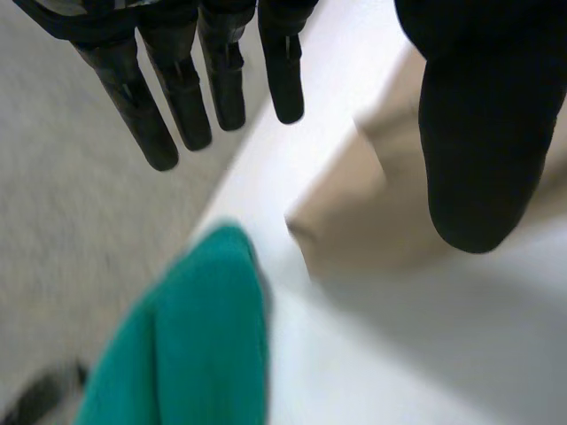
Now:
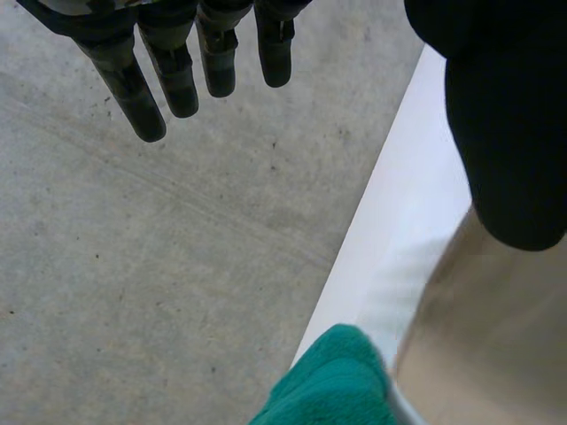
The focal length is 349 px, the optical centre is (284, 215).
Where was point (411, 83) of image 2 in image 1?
[310, 28]
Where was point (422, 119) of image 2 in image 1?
[311, 67]
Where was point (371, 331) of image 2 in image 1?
[247, 228]
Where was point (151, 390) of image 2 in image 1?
[45, 276]
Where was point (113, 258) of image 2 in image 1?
[0, 151]
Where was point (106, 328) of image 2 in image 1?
out of view
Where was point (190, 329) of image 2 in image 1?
[86, 225]
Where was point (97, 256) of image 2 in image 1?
out of view
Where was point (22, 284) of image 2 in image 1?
out of view
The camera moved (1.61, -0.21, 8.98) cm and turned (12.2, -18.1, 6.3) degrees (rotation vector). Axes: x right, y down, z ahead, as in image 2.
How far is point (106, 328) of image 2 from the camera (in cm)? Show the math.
In image 1: out of view, so can't triangulate
Depth by eye ≈ 47.2 cm
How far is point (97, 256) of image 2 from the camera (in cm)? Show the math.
In image 1: out of view, so can't triangulate
Depth by eye ≈ 48.6 cm
